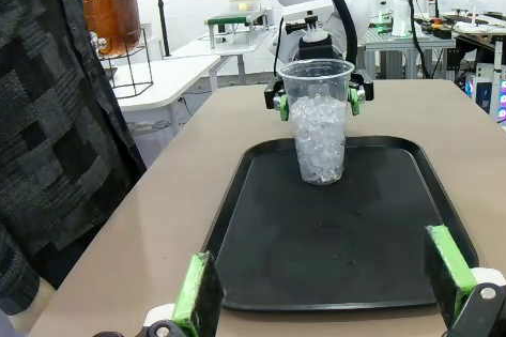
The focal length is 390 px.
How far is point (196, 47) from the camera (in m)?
2.498
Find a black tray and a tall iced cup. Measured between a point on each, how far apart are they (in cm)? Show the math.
Black tray: pixel (297, 246), depth ≈ 38.8 cm
Tall iced cup: pixel (317, 85), depth ≈ 42.6 cm
Gap across the image ≈ 17.1 cm
Depth gap = 42.6 − 38.8 = 3.8 cm
Distance = √(gap across the image² + depth gap²) = √(17.1² + 3.8²) = 17.5 cm
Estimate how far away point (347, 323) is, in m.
0.290
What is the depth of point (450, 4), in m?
2.395
